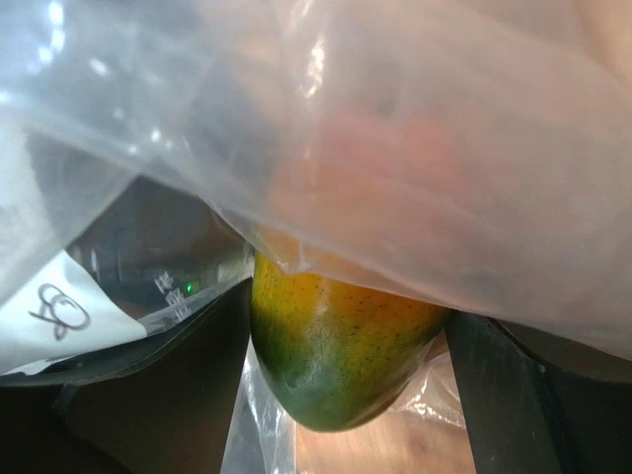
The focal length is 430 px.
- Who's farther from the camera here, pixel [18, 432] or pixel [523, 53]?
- pixel [523, 53]
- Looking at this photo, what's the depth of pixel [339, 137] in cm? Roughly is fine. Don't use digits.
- thirteen centimetres
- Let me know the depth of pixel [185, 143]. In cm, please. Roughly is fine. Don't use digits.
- fourteen centimetres
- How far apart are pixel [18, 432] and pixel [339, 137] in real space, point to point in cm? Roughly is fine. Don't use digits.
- ten centimetres
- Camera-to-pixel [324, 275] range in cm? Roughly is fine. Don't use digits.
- eleven centimetres
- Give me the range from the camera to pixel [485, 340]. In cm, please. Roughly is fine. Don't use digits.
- nine centimetres
